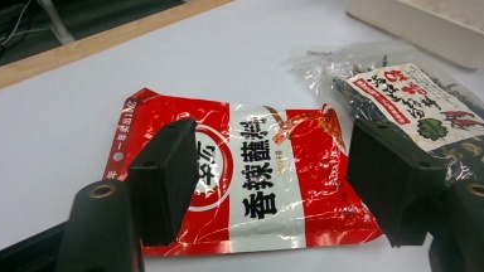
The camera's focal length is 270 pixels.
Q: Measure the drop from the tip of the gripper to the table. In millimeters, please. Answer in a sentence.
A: I'd estimate 127 millimetres.
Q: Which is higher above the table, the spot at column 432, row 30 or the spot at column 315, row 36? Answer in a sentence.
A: The spot at column 432, row 30 is higher.
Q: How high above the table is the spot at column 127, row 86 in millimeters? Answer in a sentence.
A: It's 0 millimetres up.
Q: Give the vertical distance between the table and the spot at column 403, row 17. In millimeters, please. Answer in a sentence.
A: It's 33 millimetres up.
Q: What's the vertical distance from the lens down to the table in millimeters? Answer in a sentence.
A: It's 210 millimetres up.
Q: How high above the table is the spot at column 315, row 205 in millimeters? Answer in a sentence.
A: Its height is 16 millimetres.
